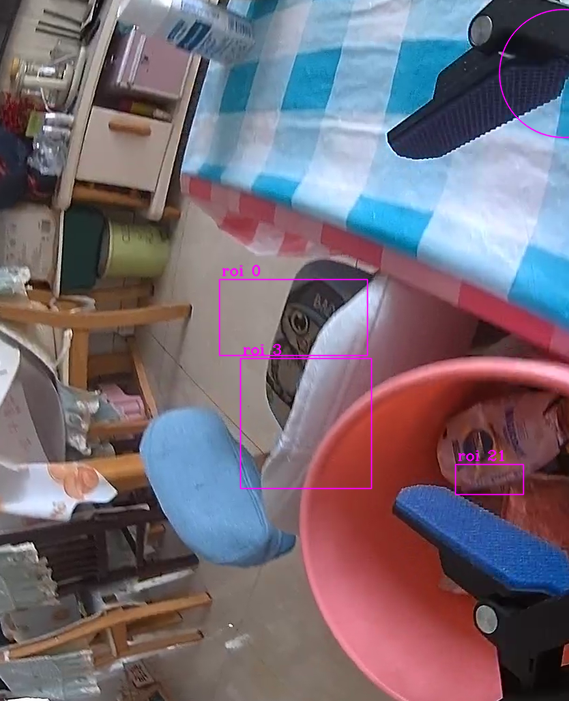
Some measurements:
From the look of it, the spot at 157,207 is 133.5cm from the camera.
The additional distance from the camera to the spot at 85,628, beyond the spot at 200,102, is 69.6cm.
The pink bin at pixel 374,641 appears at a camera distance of 20.6cm.
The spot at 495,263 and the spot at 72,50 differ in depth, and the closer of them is the spot at 495,263.
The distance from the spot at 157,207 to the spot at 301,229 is 119.9cm.
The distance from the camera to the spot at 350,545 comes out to 23.0cm.
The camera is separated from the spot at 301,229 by 29.7cm.
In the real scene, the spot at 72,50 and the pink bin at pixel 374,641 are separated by 174.2cm, point to point.
